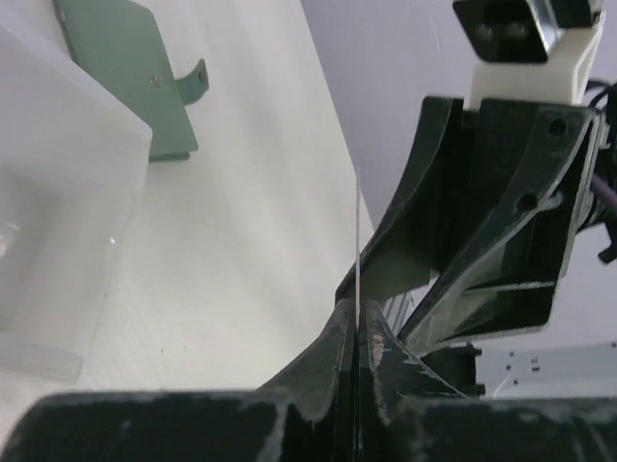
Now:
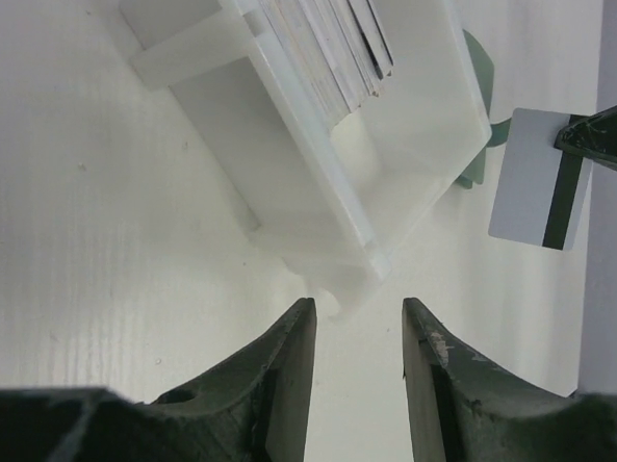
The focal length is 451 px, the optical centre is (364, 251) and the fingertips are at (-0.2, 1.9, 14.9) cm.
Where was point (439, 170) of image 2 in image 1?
[114, 180]
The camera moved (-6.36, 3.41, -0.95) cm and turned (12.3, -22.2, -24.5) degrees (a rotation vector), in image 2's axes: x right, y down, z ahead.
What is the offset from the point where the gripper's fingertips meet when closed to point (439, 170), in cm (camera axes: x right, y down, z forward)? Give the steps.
Same point in image 1: (114, 180)
Lens distortion: small
Corrected for the turn = (114, 180) rotated by (-12.3, 22.2, 24.5) degrees = (334, 228)
Shift in x = 334 − 439 = -105 px
Pixels from centre = 334 − 364 = -30 px
Depth = (focal length × move right − pixels from centre × move ahead) ÷ shift = (451 × (-6.36) − (-30) × (-0.95)) ÷ (-105) = (-2868.36 − 28.5) ÷ (-105) = -2896.86 ÷ (-105) = 27.6 cm
Right of the camera = (x − centre x) × depth ÷ focal length = (439 − 364) × 27.6 ÷ 451 = 4.6 cm
Down from the camera = (y − centre y) × depth ÷ focal length = (170 − 251) × 27.6 ÷ 451 = -5.0 cm
From the fingertips = (right, down, depth) − fingertips = (4.6, -5.0, 27.6) − (-0.2, 1.9, 14.9) = (4.8, -6.9, 12.7) cm
If I closed now, would that point be between the fingertips? no
